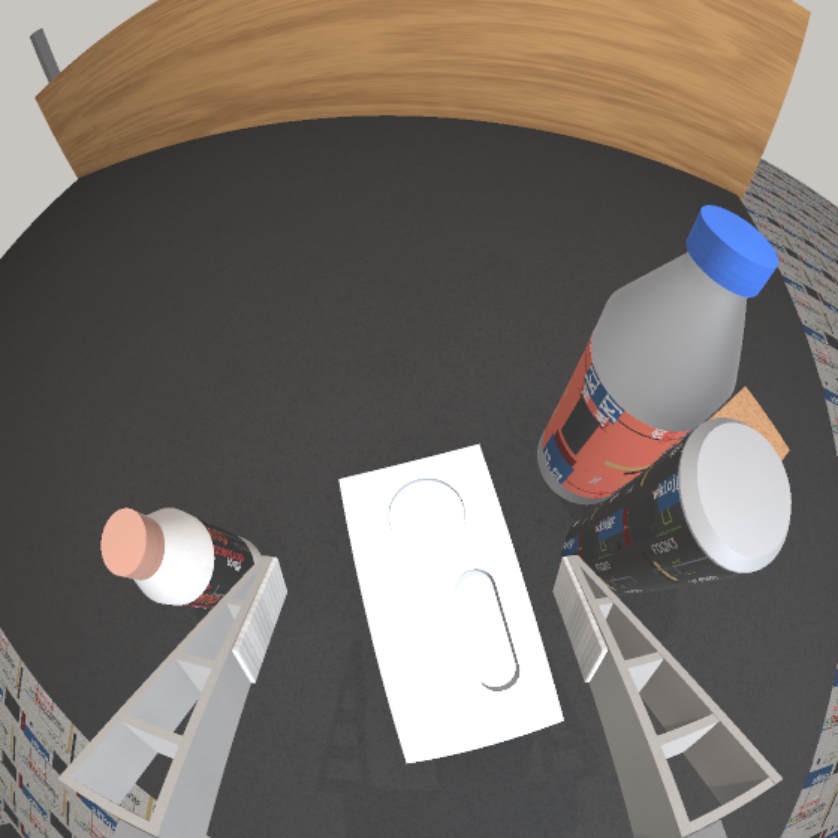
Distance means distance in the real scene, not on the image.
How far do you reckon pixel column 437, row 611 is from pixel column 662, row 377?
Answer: 0.152m
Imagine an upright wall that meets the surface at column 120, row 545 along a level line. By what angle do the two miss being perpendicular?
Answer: 0 degrees
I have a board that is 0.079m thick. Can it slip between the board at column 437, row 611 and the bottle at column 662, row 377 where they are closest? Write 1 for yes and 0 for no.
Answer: 0
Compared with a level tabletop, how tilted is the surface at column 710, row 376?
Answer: 62 degrees
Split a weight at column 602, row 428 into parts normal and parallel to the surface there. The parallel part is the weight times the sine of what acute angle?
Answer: 90 degrees
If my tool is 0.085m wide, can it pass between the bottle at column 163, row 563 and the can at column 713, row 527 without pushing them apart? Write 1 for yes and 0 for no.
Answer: 1
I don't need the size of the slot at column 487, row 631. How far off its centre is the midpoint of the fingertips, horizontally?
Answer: 0.038m
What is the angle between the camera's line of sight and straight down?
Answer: 28 degrees
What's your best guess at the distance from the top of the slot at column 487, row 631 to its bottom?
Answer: 0.012m
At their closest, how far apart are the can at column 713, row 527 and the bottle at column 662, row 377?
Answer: 0.006m
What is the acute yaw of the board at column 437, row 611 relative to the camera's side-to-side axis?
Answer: 76 degrees
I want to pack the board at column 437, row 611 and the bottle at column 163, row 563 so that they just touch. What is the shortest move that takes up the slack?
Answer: 0.062m
